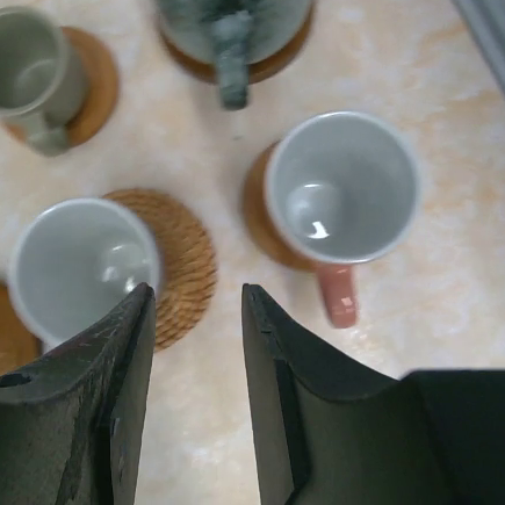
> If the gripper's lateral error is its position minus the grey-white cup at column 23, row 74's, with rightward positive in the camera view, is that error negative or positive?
Positive.
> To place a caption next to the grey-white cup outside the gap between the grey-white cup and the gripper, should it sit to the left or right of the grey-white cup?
Left.
